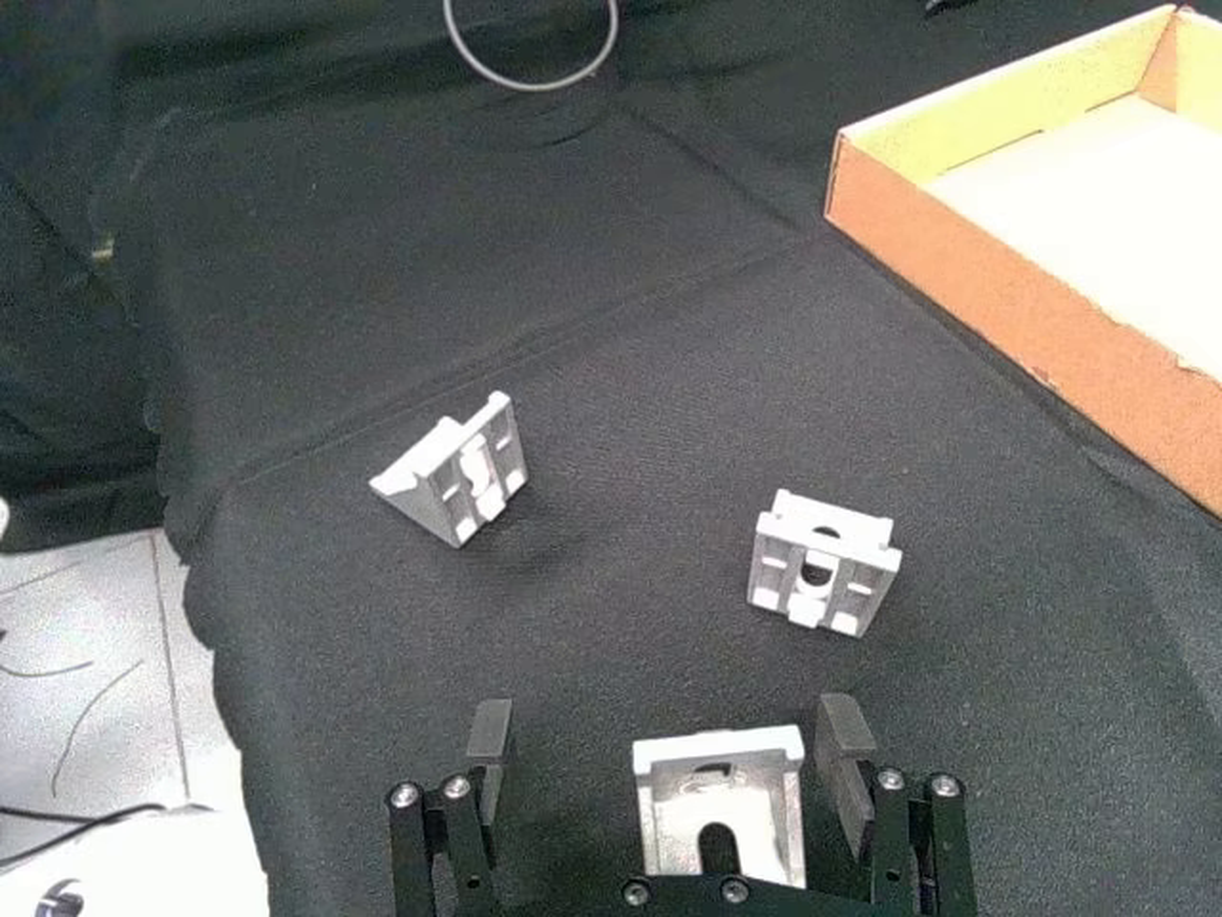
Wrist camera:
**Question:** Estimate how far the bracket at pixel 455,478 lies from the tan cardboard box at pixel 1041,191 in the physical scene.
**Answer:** 0.294 metres

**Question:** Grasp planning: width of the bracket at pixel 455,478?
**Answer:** 0.044 metres

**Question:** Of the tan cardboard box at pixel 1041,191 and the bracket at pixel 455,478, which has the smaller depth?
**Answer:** The bracket

